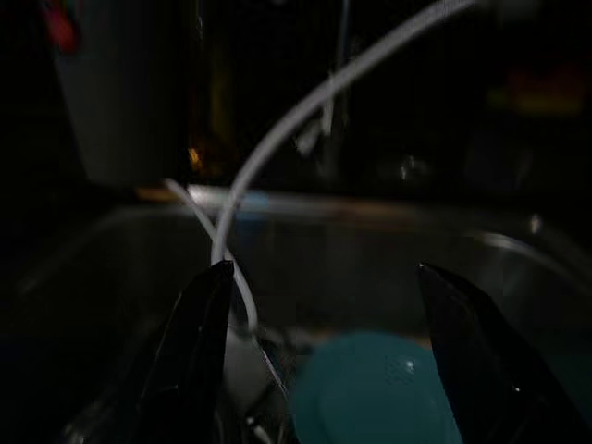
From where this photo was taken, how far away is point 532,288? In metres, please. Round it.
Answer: 0.40
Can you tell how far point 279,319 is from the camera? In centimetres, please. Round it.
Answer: 49
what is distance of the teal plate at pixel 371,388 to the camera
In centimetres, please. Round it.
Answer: 43
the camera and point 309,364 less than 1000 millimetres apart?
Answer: Yes.
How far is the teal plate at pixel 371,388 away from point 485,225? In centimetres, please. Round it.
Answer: 23
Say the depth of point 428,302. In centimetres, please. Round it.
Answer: 10
